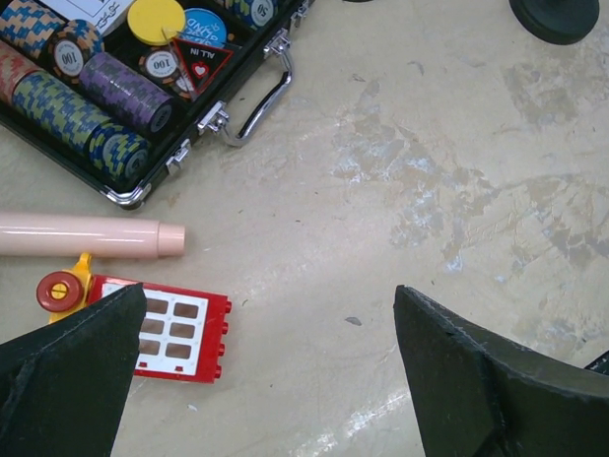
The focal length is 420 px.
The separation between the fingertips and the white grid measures 18.1 cm.
